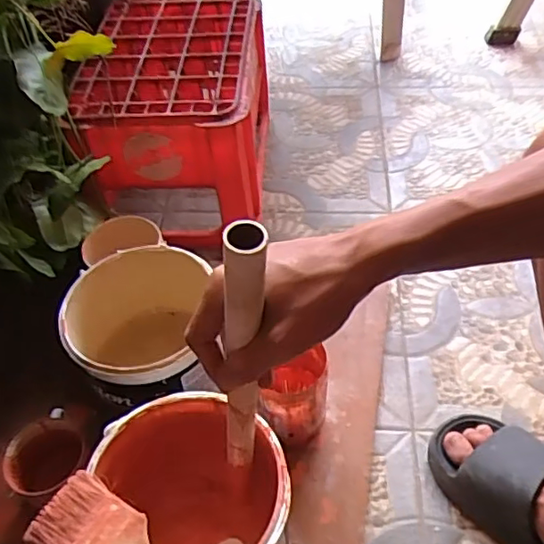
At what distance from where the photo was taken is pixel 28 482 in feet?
2.100

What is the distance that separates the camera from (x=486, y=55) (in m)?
1.327

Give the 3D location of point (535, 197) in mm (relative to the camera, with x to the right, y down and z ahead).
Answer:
(156, -44, 346)

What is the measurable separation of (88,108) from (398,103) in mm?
670

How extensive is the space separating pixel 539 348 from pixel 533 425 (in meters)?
0.120

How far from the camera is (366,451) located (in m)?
0.740

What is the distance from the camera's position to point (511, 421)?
0.760m

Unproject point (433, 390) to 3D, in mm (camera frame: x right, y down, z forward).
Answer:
(217, 158, 796)

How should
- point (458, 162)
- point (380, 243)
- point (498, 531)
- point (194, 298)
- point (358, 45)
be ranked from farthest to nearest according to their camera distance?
1. point (358, 45)
2. point (458, 162)
3. point (194, 298)
4. point (498, 531)
5. point (380, 243)

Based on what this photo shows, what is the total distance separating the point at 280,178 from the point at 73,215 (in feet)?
1.388

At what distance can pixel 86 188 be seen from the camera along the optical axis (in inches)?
32.70

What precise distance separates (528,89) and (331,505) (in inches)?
37.95

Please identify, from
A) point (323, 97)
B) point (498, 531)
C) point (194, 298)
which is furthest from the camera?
point (323, 97)

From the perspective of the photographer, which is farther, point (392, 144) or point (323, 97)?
point (323, 97)

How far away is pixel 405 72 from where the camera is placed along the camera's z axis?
4.262 feet

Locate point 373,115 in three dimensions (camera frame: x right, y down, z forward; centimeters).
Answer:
(20.8, -32.2, 119.8)

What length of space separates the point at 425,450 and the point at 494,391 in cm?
13.4

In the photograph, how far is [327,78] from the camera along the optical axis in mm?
1306

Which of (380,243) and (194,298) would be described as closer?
(380,243)

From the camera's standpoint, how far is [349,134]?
1.159 meters

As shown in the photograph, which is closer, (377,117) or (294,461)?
(294,461)

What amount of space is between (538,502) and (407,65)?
3.280ft

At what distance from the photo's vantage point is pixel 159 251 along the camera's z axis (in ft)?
2.392
